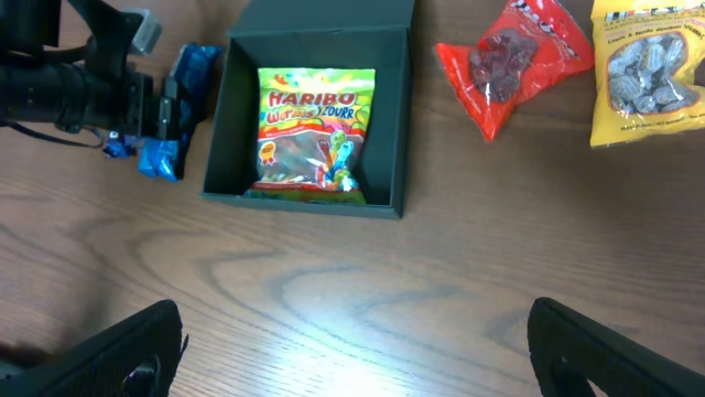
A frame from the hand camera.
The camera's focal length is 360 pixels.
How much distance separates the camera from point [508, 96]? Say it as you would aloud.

Thirty-five centimetres

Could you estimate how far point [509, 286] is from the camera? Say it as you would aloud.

Thirty-five centimetres

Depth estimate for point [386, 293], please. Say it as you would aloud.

Thirty-eight centimetres

